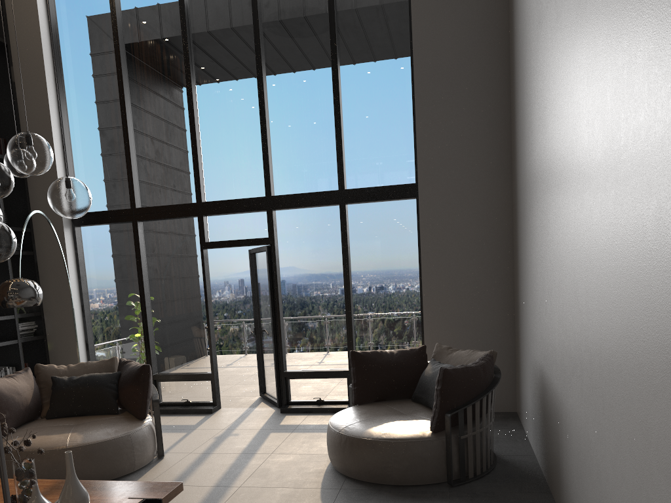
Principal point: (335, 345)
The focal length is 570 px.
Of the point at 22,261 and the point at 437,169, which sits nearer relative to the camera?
the point at 437,169

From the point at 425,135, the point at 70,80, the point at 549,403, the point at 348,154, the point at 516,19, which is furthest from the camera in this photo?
the point at 70,80

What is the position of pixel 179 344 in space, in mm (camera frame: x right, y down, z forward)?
(-1953, -8, 7169)

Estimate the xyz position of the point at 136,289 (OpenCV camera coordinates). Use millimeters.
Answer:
(-2490, -689, 7182)

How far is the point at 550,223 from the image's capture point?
371 cm

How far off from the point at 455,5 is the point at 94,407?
17.4 feet

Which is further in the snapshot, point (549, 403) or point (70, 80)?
point (70, 80)

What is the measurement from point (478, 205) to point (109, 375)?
4080 mm

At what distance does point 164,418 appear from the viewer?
6856 millimetres

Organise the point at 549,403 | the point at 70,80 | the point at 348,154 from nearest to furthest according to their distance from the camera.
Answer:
the point at 549,403
the point at 348,154
the point at 70,80

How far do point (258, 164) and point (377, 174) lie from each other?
1395mm

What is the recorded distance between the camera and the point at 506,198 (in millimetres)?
5914

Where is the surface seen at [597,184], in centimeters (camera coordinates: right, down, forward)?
(113, -69, 248)

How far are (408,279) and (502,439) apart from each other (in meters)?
2.14

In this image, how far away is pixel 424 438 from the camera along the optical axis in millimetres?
4210

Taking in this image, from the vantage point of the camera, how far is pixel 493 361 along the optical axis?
4607 mm

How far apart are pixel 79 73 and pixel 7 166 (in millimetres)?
4458

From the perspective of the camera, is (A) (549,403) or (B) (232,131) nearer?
(A) (549,403)

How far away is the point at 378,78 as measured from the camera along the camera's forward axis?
6.26 metres

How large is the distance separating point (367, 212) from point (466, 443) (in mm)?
3184

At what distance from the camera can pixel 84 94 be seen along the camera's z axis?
697 centimetres

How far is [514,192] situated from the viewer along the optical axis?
18.9 feet

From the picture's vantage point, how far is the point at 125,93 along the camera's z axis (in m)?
6.78
